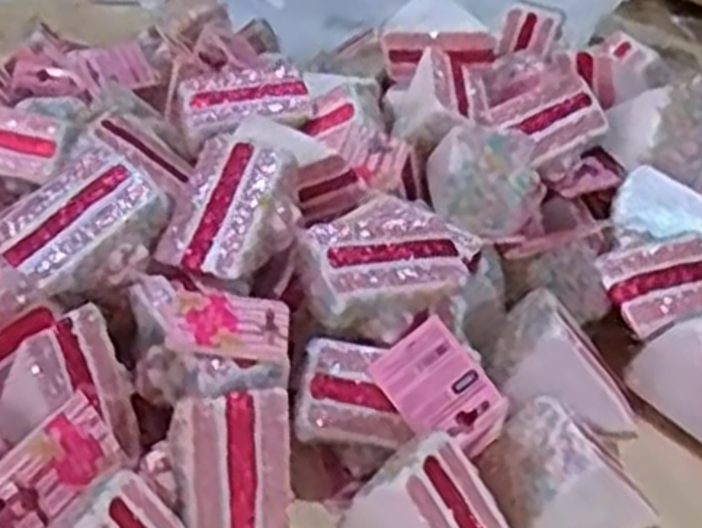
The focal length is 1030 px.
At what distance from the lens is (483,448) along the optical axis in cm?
53.9

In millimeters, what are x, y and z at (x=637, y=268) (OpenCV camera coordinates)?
(170, 2, 634)

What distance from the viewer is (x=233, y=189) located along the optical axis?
1.920ft

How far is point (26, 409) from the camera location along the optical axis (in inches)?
19.10

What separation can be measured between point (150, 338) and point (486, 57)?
40.2 cm

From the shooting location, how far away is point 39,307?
1.739 feet

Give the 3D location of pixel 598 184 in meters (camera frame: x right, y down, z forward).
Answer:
(0.178, -0.058, 0.765)

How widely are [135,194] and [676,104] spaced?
411 mm

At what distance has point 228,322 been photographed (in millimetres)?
527

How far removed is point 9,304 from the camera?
0.524 metres

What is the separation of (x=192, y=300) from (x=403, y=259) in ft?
0.396

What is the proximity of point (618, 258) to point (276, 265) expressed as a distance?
0.207 m

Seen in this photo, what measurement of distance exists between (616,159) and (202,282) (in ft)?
1.196

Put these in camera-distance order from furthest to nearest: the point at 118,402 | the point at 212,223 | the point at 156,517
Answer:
the point at 212,223, the point at 118,402, the point at 156,517

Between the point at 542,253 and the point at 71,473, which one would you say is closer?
the point at 71,473

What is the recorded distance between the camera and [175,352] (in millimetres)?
511

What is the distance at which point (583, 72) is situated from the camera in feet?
2.675

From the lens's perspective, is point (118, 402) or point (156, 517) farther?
point (118, 402)

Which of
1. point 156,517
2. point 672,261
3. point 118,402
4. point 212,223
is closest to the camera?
point 156,517

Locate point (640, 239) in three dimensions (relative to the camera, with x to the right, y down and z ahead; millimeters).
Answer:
(180, -16, 664)

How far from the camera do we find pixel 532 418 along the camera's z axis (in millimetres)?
530

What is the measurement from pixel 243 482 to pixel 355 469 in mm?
82

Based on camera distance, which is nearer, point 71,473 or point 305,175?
point 71,473
